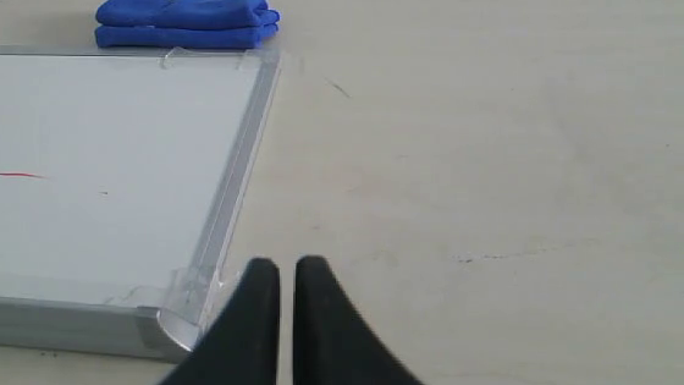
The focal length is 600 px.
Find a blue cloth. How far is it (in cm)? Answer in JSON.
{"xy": [131, 7], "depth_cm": 55.9}
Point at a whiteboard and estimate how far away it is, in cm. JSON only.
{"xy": [66, 176], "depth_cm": 42.1}
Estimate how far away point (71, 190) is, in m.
0.41
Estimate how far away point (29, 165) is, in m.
0.43
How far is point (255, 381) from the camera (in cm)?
9.5
